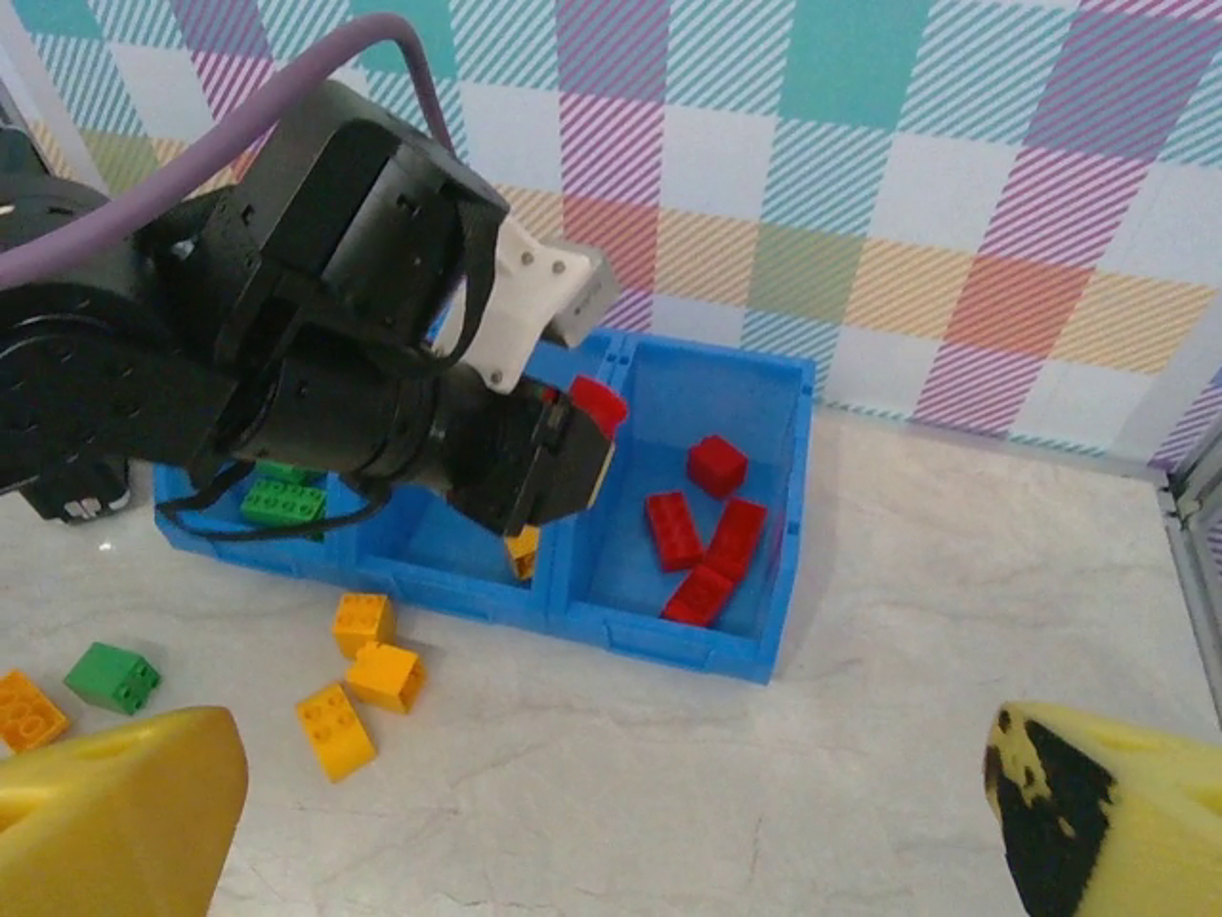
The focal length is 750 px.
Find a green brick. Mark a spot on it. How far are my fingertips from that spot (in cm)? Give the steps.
Where the fingertips would meet: at (614, 744), depth ~ 9.3 cm
Green brick: at (117, 679), depth ~ 49.4 cm
Forward = object depth - fingertip depth = 49.4 - 9.3 = 40.1 cm
Right of the fingertips ~ -32.4 cm
Down from the fingertips ~ 11.0 cm
Total distance = sqrt(forward**2 + right**2 + down**2) = sqrt(40.1**2 + (-32.4)**2 + 11.0**2) = 52.7 cm
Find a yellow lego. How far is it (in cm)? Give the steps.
Location: (329, 717)
Opposite edges: (315, 696), (355, 768)
Span in pixels = sqrt((355 - 315)**2 + (768 - 696)**2) = 82 px
Real span ~ 5.4 cm
Distance from the camera = focal length * real span / span in pixels = 750 * 5.4 / 82 = 49.4 cm
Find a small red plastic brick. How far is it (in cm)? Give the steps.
Location: (669, 511)
Opposite edges: (663, 494), (686, 569)
Span in pixels = sqrt((686 - 663)**2 + (569 - 494)**2) = 78 px
Real span ~ 6.5 cm
Distance from the camera = focal length * real span / span in pixels = 750 * 6.5 / 78 = 62.5 cm
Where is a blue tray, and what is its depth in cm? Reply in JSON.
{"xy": [447, 553], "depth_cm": 59.9}
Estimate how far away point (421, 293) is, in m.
0.24
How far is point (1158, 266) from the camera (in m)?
0.57
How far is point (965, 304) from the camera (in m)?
0.63
